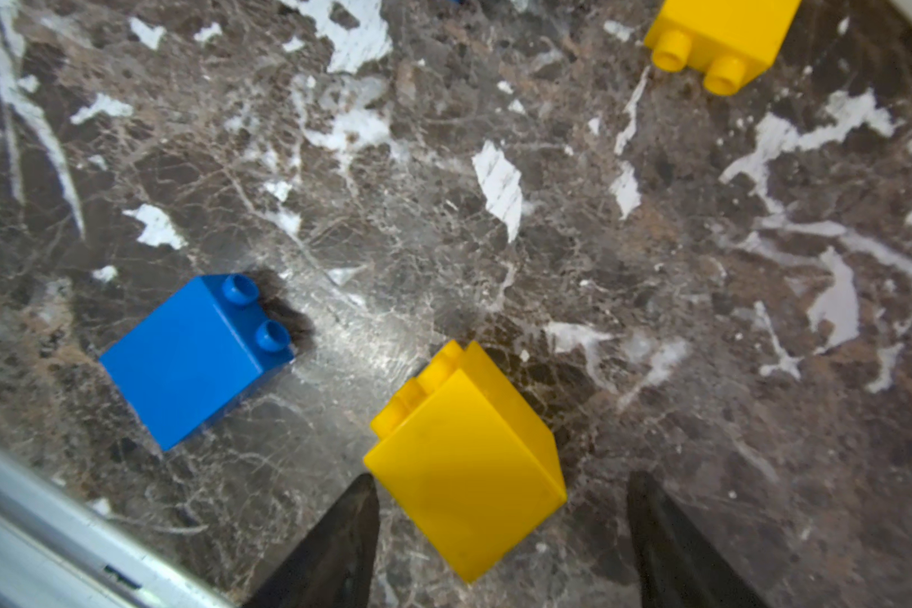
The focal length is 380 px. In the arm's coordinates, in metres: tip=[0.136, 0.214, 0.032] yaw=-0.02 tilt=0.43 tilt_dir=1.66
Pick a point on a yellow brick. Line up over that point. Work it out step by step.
Yellow brick: pixel (466, 466)
Spot straight below the gripper: (496, 494)
Offset right in the image ≈ -0.006 m
Offset up in the image ≈ 0.010 m
Image right, in the arm's axes = (cos(yaw), sin(yaw)) = (cos(-0.02), sin(-0.02)) = (1.000, -0.020)
Image up, in the arm's axes = (-sin(yaw), cos(yaw)) = (0.020, 1.000)
Move = offset right × image right + offset up × image up = -0.006 × (1.000, -0.020) + 0.010 × (0.020, 1.000) = (-0.006, 0.010) m
New position = tip + move = (0.136, 0.214) + (-0.006, 0.010) = (0.130, 0.224) m
Length of the move = √((-0.006)² + 0.010²) = 0.012 m
Lined up to begin with (within 0.02 m)? 0.012 < 0.02, so yes
